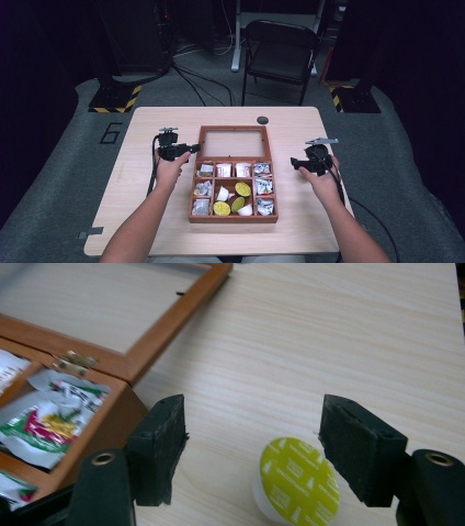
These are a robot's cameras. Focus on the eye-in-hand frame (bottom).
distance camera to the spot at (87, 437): 0.133m
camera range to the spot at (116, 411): 0.149m
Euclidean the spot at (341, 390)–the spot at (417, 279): 0.186m
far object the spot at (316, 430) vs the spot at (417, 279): The spot at (417, 279)
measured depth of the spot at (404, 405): 0.196m
